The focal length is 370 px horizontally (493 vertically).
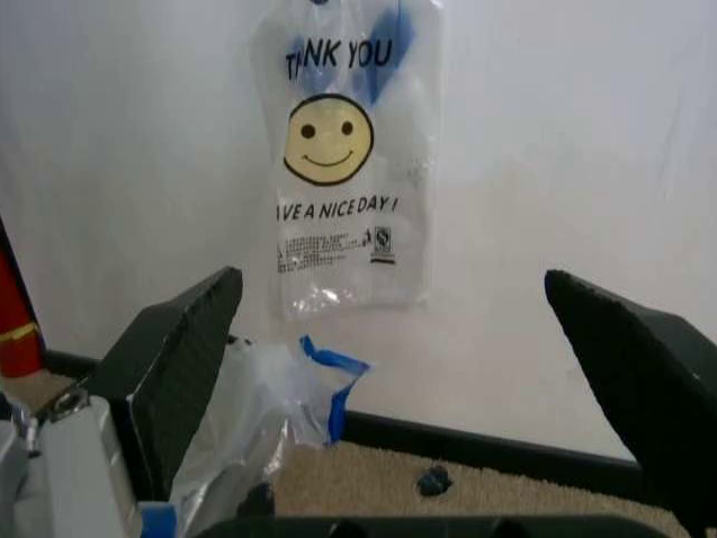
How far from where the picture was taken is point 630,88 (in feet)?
1.34

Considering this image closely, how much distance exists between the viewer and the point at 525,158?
1.502 feet

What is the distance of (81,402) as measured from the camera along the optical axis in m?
0.06

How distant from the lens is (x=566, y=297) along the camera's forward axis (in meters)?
0.12

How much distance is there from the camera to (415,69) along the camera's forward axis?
0.46 metres

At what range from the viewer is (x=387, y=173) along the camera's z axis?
508 millimetres

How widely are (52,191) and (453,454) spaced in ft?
2.75

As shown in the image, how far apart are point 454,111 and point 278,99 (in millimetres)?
239

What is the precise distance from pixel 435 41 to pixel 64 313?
0.88 m

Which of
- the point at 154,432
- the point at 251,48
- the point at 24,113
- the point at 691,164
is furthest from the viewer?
the point at 24,113

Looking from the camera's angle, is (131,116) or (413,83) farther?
(131,116)

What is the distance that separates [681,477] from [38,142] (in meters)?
0.93

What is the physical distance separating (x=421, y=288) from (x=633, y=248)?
0.27 meters

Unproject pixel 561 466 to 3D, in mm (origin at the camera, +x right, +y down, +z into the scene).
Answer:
(314, 229, 562)

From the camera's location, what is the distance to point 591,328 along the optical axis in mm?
106

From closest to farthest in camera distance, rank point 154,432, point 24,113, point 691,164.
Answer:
point 154,432
point 691,164
point 24,113

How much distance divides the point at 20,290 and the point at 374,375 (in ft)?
2.82

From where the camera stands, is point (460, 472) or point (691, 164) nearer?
point (691, 164)

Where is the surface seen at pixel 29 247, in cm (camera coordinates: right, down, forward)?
(-70.7, -3.5, 76.7)

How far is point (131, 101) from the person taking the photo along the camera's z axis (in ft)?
1.94

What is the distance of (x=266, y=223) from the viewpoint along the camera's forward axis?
587 mm

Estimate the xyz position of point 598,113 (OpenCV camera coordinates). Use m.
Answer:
(0.278, -0.136, 0.423)

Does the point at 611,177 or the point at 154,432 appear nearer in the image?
the point at 154,432
